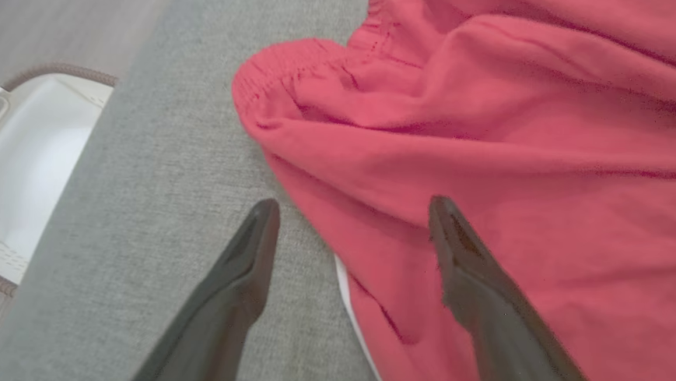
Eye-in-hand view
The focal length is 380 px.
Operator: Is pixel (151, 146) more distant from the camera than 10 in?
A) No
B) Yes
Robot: A
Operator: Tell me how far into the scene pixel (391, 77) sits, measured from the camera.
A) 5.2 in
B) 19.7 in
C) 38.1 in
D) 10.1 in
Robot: A
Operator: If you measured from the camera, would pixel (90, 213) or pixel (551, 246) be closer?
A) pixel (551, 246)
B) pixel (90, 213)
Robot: A
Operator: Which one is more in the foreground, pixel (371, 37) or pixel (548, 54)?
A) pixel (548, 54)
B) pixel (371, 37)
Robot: A
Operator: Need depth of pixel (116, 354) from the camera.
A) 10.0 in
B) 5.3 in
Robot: B
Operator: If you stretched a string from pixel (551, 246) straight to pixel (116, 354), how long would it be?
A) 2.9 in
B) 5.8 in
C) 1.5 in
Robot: B
